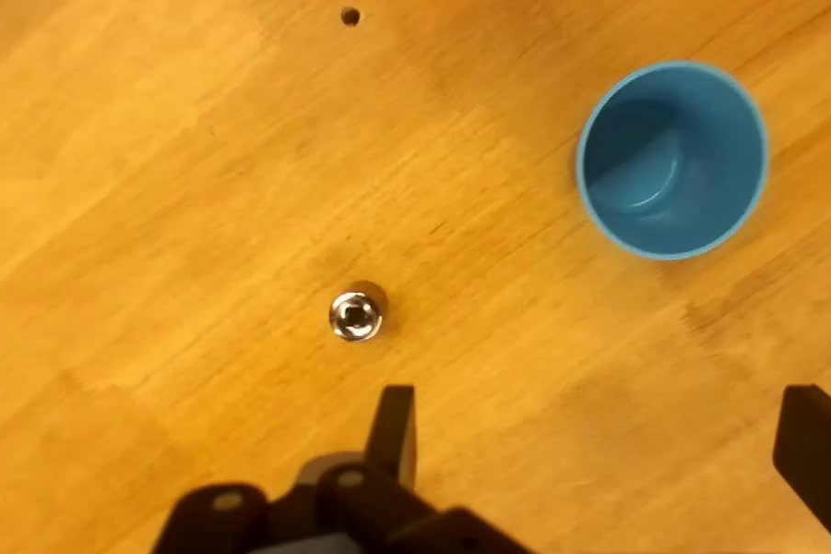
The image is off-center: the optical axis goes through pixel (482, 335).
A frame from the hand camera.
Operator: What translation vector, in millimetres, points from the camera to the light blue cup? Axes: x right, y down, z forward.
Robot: (98, -90, 347)
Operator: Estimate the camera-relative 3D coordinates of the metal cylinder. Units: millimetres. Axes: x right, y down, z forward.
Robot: (-65, -10, 355)
